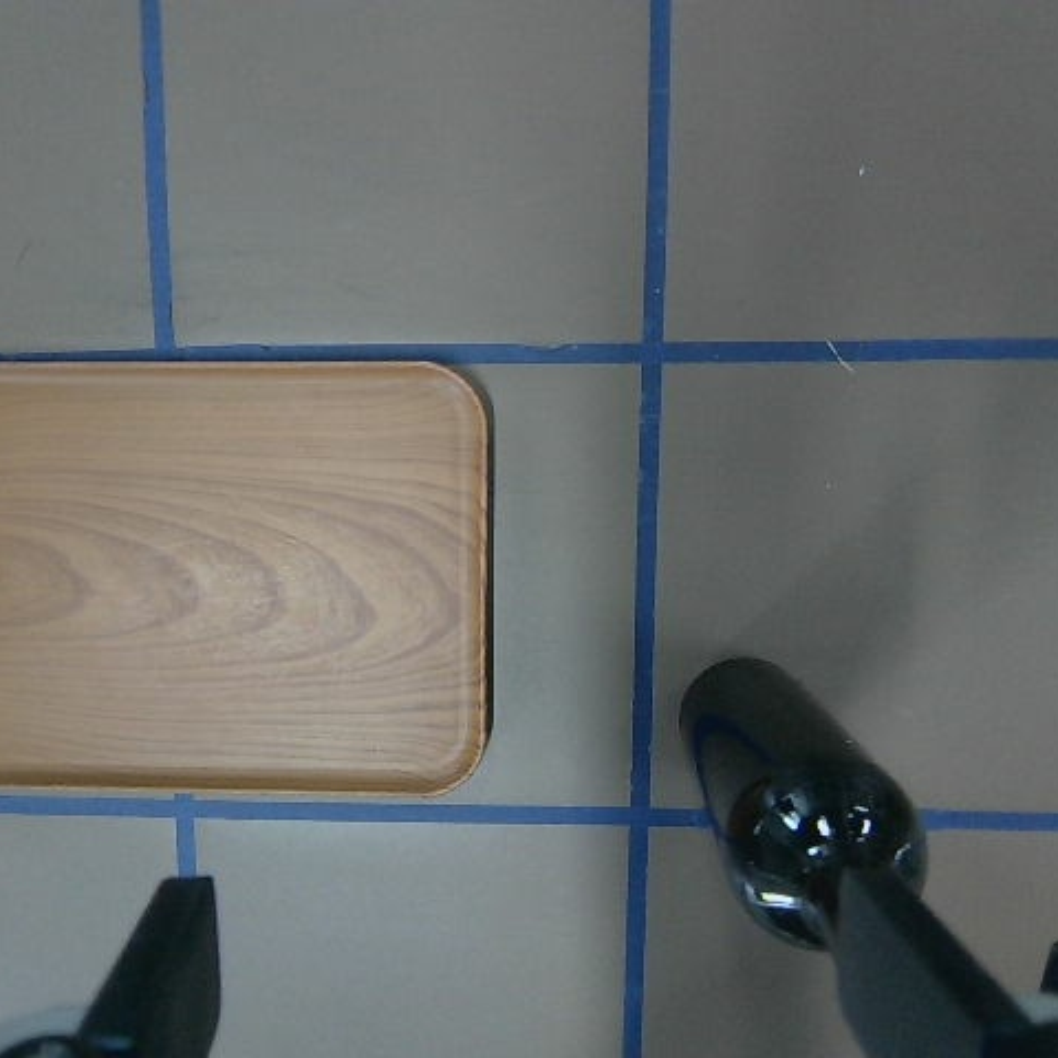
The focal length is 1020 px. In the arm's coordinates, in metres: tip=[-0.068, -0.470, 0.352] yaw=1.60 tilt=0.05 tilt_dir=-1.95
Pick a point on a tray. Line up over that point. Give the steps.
Tray: pixel (175, 574)
Spot straight below the gripper: (506, 578)
Gap right in the picture ≈ -0.171 m
Gap up in the picture ≈ 0.006 m
Picture right, in the arm's axes = (cos(yaw), sin(yaw)) = (cos(1.60), sin(1.60)) = (-0.029, 1.000)
Picture up, in the arm's axes = (-sin(yaw), cos(yaw)) = (-1.000, -0.029)
Move = gap right · picture right + gap up · picture up = -0.171 · (-0.029, 1.000) + 0.006 · (-1.000, -0.029) = (-0.001, -0.171) m
New position = tip + move = (-0.068, -0.470) + (-0.001, -0.171) = (-0.069, -0.641) m
Distance to move = √((-0.001)² + (-0.171)²) = 0.171 m
Lined up before moving (within 0.02 m)? 0.171 ≥ 0.02, so no
